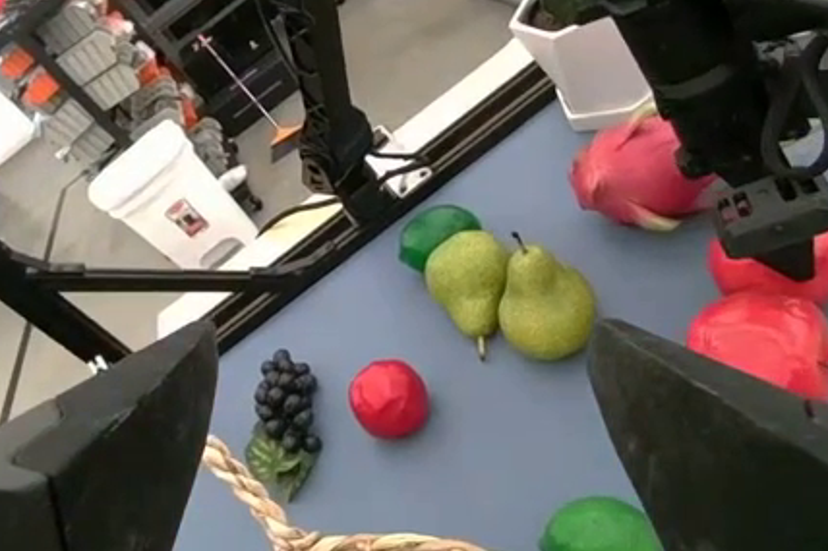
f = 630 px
What distance is the green lime at pixel <443, 221> from the camera at? Answer in a sentence.
The image puts the green lime at pixel <443, 221> at a depth of 62.3 centimeters.
Width across the round red apple at pixel <387, 395>, please. Answer in a sentence.
To fit around the round red apple at pixel <387, 395>, the fingers should spread 6.7 centimeters.
i need the depth for the round red apple at pixel <387, 395>
Answer in a sentence.
From where the picture was taken, the round red apple at pixel <387, 395> is about 52.0 centimeters away.
